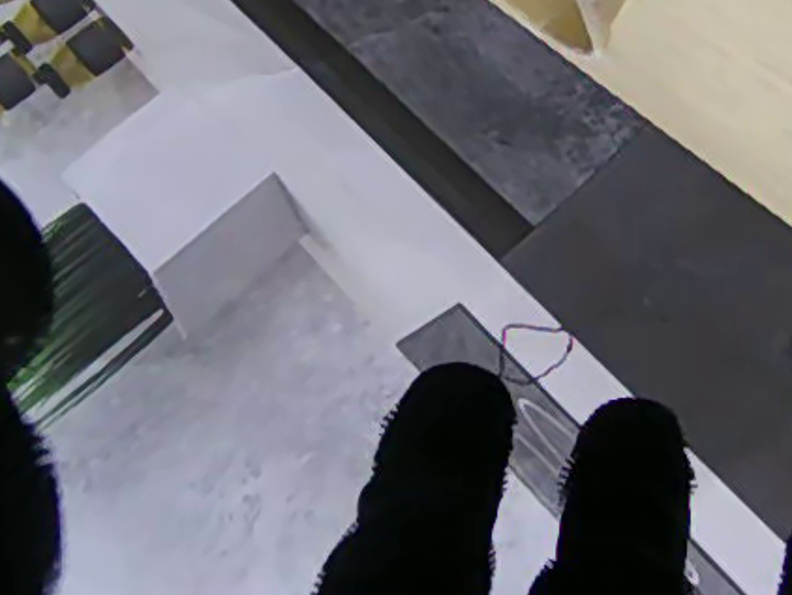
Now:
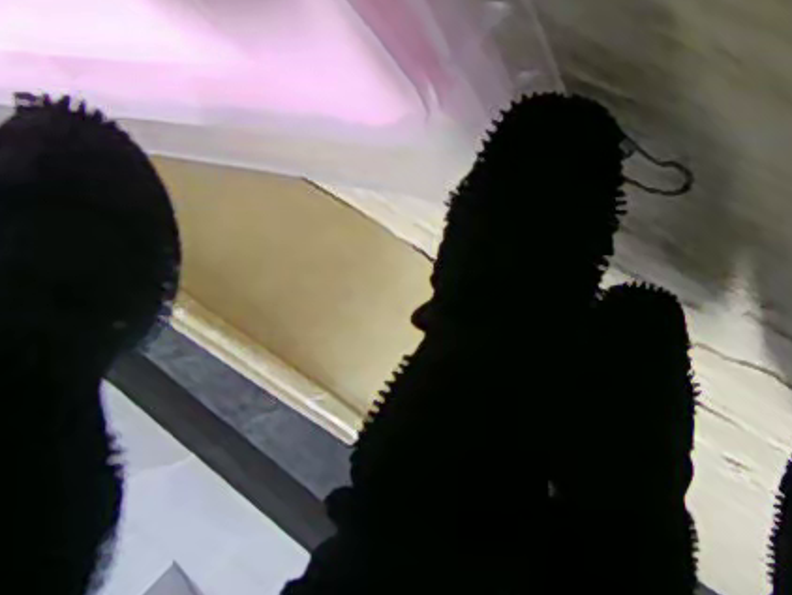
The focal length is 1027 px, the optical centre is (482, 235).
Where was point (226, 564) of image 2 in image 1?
[331, 192]
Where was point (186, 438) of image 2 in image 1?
[298, 57]
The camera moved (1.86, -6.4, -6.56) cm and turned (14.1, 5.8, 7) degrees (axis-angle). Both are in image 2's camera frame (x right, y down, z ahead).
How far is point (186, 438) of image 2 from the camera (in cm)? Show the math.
In image 1: (298, 57)
Lens distortion: small
With the camera's turn undone = (298, 57) rotated by (-14.1, -5.8, -7) degrees = (185, 341)
Disparity in y = 341 - 438 = -97 px
Pixels from centre = 341 - 235 = 106 px
Depth = (focal length * move down - pixels from centre * move ahead) / disparity = (1027 * (-6.4) - 106 * (-6.56)) / (-97) = (-6572.8 - (-695.36)) / (-97) = -5877.44 / (-97) = 60.6 cm
